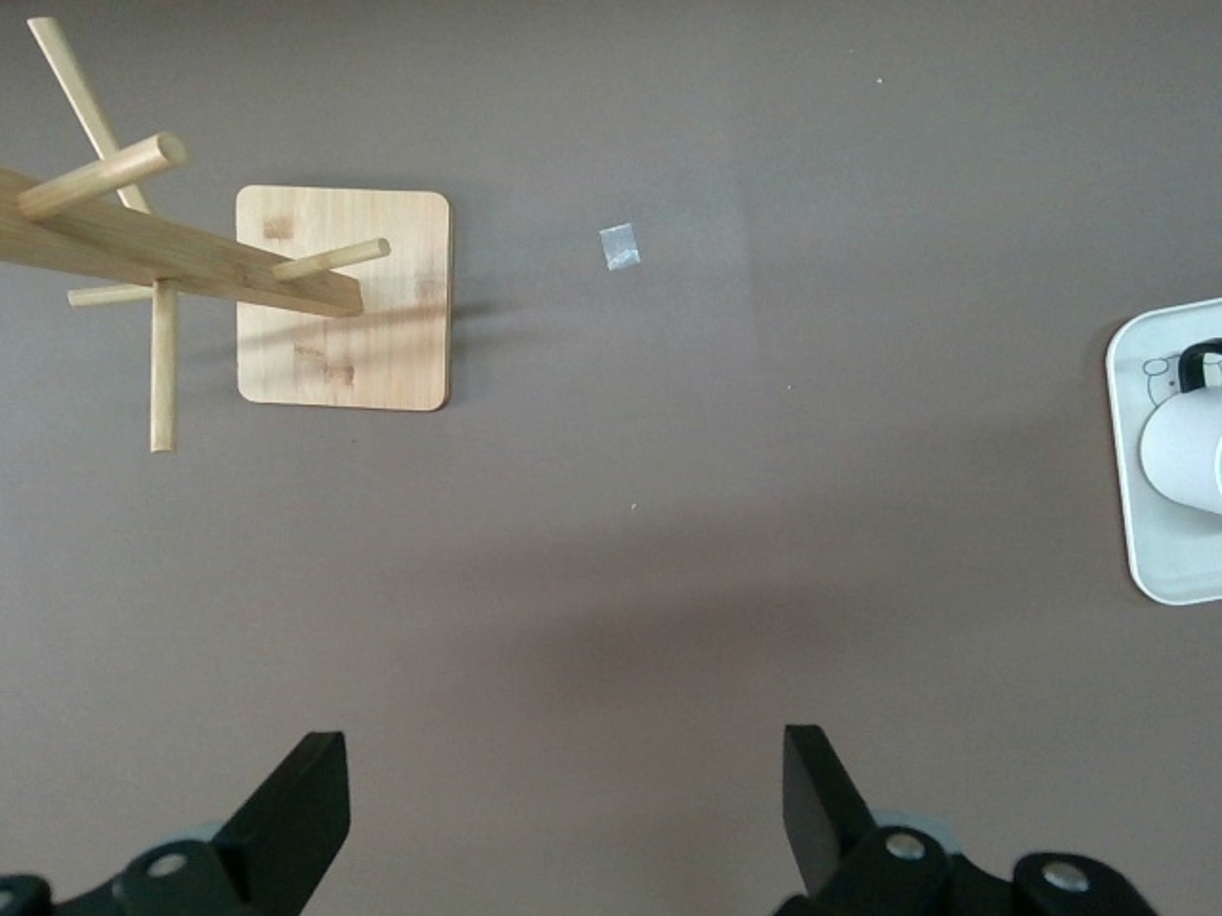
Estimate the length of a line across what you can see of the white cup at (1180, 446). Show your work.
Physical size ≈ 10.3 cm
Opposite edges: (1180, 357), (1180, 502)
Size in the image = 502 - 357 = 145 px
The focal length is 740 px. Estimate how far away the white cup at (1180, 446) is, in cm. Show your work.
Depth = focal length * physical size / size in the image = 740 * 10.3 / 145 = 52.6 cm
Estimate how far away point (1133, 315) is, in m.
0.529
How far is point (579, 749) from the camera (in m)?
0.590
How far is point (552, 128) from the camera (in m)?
0.535
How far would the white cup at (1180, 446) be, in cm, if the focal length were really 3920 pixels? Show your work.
Depth = focal length * physical size / size in the image = 3920 * 10.3 / 145 = 278.5 cm
